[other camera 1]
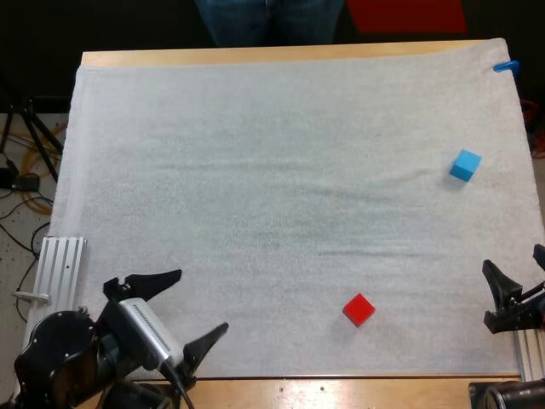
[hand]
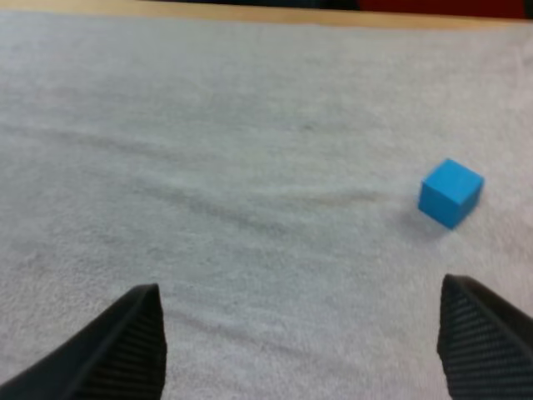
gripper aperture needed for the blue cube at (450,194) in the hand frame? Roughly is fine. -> Approx. 2 inches.
